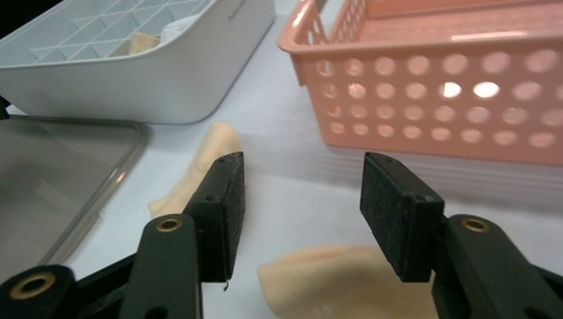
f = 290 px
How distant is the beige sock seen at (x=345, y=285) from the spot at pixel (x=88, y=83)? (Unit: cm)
26.7 cm
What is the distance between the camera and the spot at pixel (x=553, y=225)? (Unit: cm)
13.9 cm
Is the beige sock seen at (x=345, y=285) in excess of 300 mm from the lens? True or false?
false
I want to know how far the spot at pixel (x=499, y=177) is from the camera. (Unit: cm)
16.1 cm
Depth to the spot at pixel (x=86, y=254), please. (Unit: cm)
20.3 cm
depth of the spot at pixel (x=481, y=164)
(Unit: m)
0.169 m
